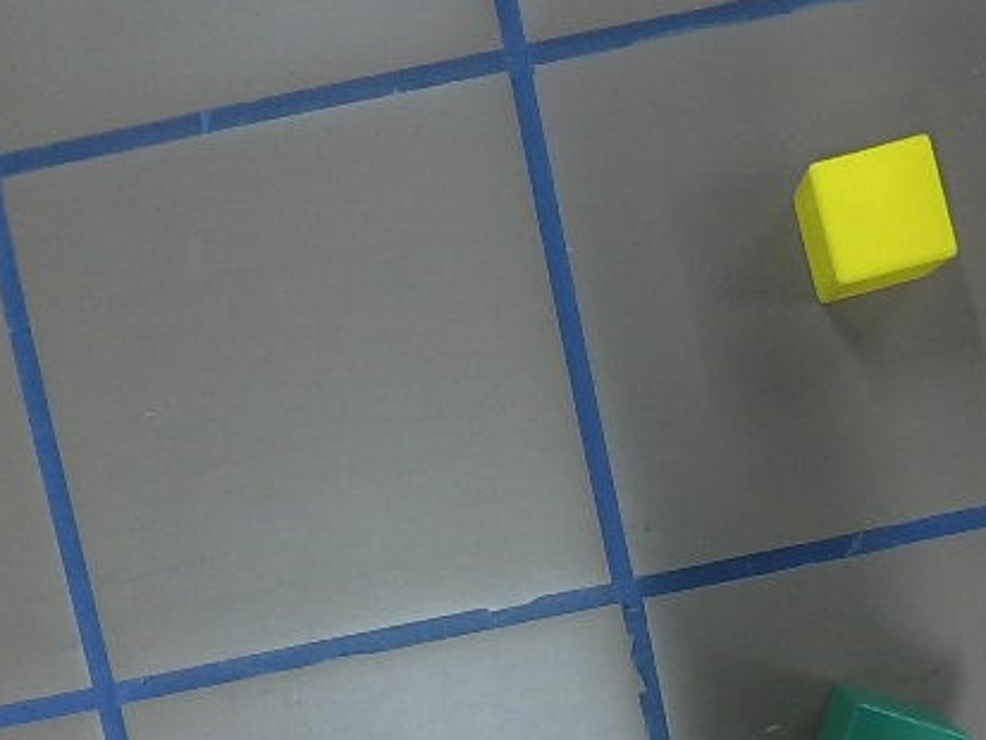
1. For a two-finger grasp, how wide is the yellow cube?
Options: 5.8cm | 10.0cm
5.8cm
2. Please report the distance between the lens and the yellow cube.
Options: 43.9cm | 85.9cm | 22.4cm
43.9cm
